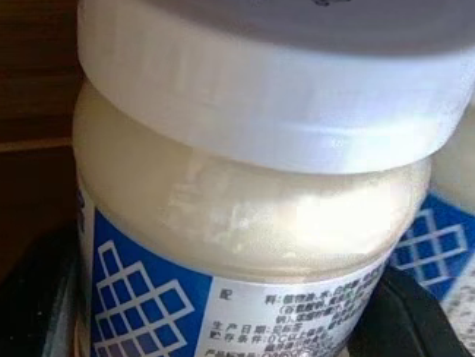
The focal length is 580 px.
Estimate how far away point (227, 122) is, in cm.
6.1
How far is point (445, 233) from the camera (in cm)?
10.0
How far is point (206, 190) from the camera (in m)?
0.068
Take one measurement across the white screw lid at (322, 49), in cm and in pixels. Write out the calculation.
Physical size ≈ 4.6 cm
Edges: (80, 1), (474, 80)
Size in pixels = √((474 - 80)² + (80 - 1)²) = 402 px
